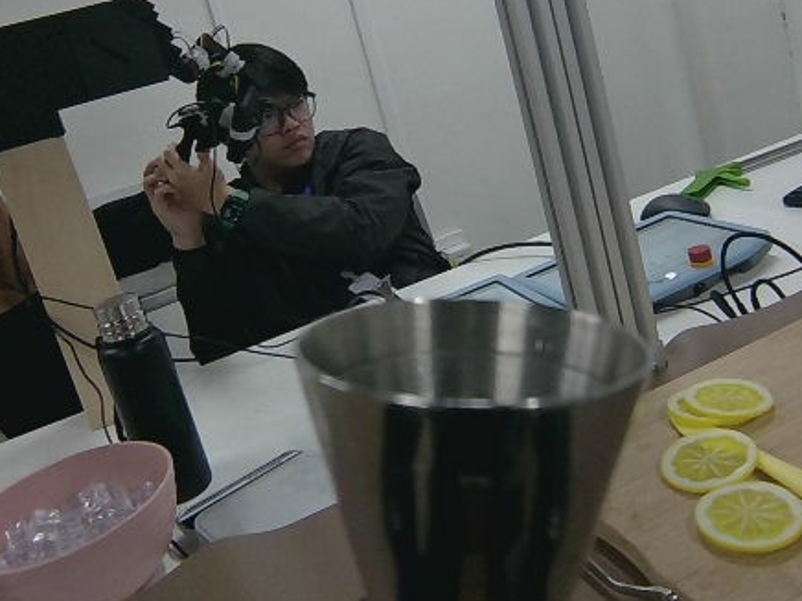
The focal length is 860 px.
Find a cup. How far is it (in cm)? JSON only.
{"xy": [471, 419], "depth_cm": 14.3}
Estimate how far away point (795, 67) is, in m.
2.432
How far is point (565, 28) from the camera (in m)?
0.635
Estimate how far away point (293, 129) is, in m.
1.644
